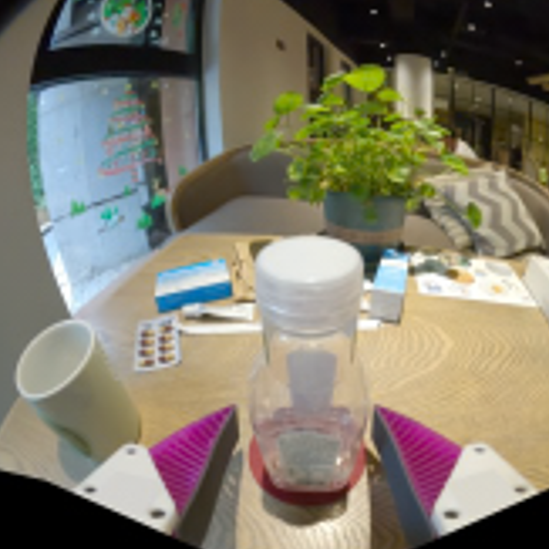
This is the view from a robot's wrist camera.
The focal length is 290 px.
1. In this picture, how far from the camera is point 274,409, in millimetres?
114 mm
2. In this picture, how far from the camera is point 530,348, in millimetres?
244 mm
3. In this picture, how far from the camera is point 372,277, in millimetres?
396 mm
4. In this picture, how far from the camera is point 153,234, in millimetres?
1369 mm
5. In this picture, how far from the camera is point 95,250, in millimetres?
1035 mm
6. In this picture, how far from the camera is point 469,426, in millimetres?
185 mm
